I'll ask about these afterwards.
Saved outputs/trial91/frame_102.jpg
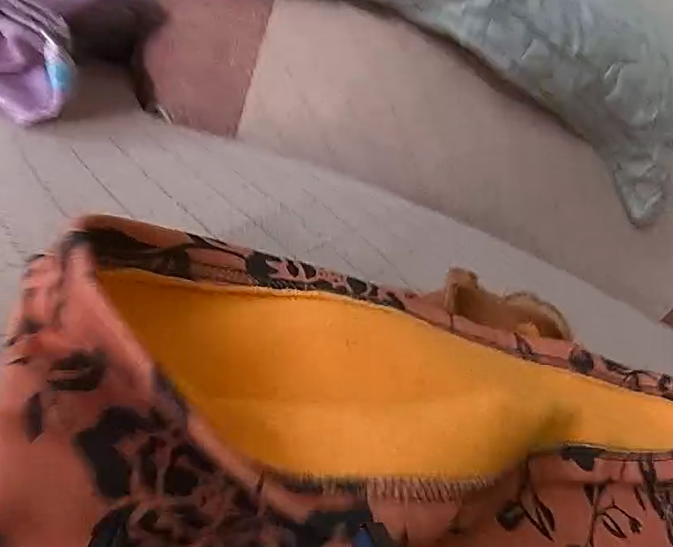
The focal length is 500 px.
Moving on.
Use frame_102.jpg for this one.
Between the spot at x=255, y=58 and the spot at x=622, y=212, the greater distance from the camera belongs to the spot at x=622, y=212.
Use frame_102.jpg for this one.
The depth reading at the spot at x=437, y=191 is fifty-three centimetres.
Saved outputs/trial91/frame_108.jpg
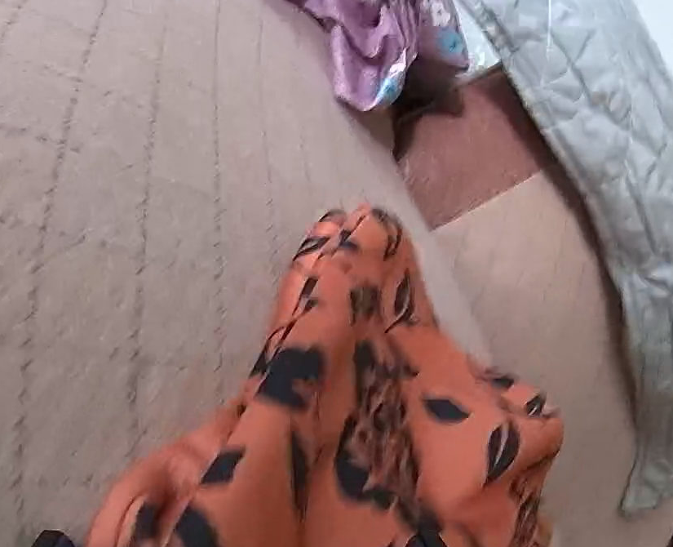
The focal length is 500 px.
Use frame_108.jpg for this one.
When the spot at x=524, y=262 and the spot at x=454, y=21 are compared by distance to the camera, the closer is the spot at x=454, y=21.
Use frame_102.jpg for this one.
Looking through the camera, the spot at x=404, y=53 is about forty-four centimetres away.
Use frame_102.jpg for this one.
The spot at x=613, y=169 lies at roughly fifty-four centimetres from the camera.
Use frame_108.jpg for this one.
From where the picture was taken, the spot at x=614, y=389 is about fifty-four centimetres away.
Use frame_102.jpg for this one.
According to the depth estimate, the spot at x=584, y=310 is fifty centimetres from the camera.
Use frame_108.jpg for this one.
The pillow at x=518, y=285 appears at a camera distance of fifty-three centimetres.
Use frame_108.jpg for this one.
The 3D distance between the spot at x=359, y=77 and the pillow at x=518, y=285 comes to twenty-eight centimetres.
